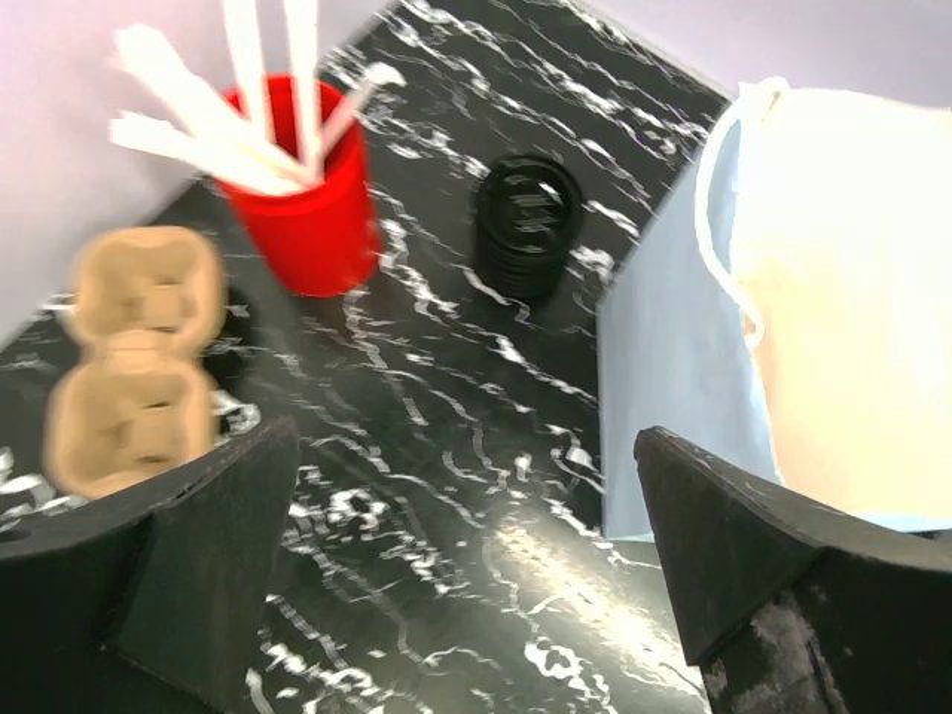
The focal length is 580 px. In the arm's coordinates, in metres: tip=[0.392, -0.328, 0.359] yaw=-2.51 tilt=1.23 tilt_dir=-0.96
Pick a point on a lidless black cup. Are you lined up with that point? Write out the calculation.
Lidless black cup: at (530, 211)
Spot straight below the gripper: (448, 538)
Offset right in the picture ≈ 0.059 m
Offset up in the picture ≈ 0.254 m
Picture right, in the arm's axes = (cos(yaw), sin(yaw)) = (cos(-2.51), sin(-2.51)) = (-0.807, -0.590)
Picture up, in the arm's axes = (-sin(yaw), cos(yaw)) = (0.590, -0.807)
Move = offset right × picture right + offset up × picture up = 0.059 × (-0.807, -0.590) + 0.254 × (0.590, -0.807) = (0.102, -0.240) m
Goal = tip + move = (0.392, -0.328) + (0.102, -0.240) = (0.494, -0.568) m
Length of the move = √(0.102² + (-0.240)²) = 0.261 m
Lined up (within 0.02 m)? 0.261 ≥ 0.02, so no
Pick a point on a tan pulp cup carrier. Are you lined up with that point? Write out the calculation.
Tan pulp cup carrier: at (130, 417)
Spot straight below the gripper: (448, 538)
Offset right in the picture ≈ -0.254 m
Offset up in the picture ≈ 0.084 m
Picture right, in the arm's axes = (cos(yaw), sin(yaw)) = (cos(-2.51), sin(-2.51)) = (-0.807, -0.590)
Picture up, in the arm's axes = (-sin(yaw), cos(yaw)) = (0.590, -0.807)
Move = offset right × picture right + offset up × picture up = -0.254 × (-0.807, -0.590) + 0.084 × (0.590, -0.807) = (0.255, 0.082) m
Goal = tip + move = (0.392, -0.328) + (0.255, 0.082) = (0.647, -0.246) m
Length of the move = √(0.255² + 0.082²) = 0.268 m
Lined up (within 0.02 m)? 0.268 ≥ 0.02, so no
